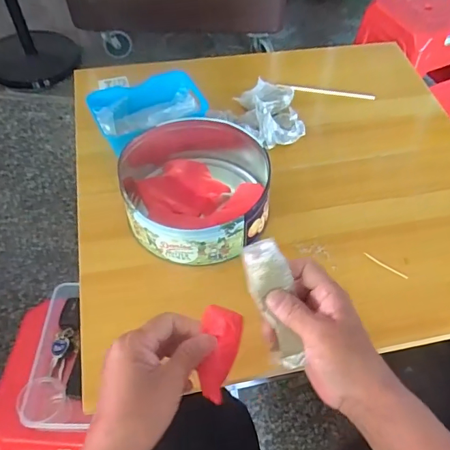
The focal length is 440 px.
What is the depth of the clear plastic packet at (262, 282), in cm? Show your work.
Edge pixels: (260, 240), (292, 369)
Actual span ≈ 11.1 cm
Span in pixels = √((292 − 260)² + (369 − 240)²) = 133 px
Depth = focal length × actual span ÷ span in pixels = 440 × 11.1 ÷ 133 = 36.7 cm
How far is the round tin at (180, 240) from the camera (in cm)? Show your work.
Edge pixels: (118, 181), (270, 181)
Actual span ≈ 19.7 cm
Span in pixels = 270 − 118 = 152 px
Depth = focal length × actual span ÷ span in pixels = 440 × 19.7 ÷ 152 = 57.0 cm
